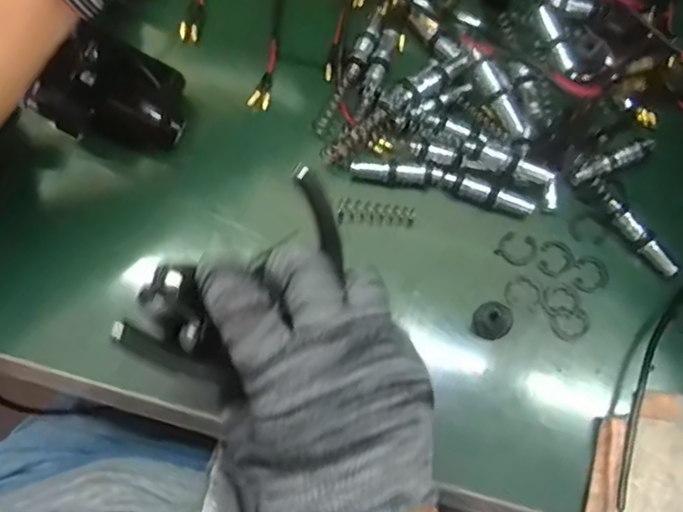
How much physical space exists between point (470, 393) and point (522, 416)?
0.028m

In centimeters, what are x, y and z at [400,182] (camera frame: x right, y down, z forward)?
(3.2, -4.0, 33.0)

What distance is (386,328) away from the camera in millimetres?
254

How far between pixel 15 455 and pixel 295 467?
0.285m

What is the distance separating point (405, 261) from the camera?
32.9cm

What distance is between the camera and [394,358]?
250 mm

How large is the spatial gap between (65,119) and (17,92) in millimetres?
84

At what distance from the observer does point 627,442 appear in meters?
0.289

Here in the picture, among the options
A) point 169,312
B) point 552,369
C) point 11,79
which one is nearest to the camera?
point 11,79

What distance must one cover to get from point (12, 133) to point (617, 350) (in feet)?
1.136

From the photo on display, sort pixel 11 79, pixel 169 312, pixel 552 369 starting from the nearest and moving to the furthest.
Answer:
pixel 11 79, pixel 169 312, pixel 552 369

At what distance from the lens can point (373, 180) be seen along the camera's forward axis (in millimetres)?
333

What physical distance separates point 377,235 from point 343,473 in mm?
136

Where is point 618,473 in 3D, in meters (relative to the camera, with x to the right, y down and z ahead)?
(0.131, 0.102, 0.286)

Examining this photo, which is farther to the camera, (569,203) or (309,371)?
(569,203)

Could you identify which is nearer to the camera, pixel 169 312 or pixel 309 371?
pixel 309 371

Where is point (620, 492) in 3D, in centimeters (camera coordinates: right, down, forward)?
(13.0, 11.0, 28.2)

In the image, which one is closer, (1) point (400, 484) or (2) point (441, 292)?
(1) point (400, 484)

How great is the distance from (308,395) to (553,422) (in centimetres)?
14.6

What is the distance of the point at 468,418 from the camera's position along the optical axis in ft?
1.027

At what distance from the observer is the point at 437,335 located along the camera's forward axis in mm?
320

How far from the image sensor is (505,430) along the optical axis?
0.309 metres

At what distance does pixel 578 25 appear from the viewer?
0.348m
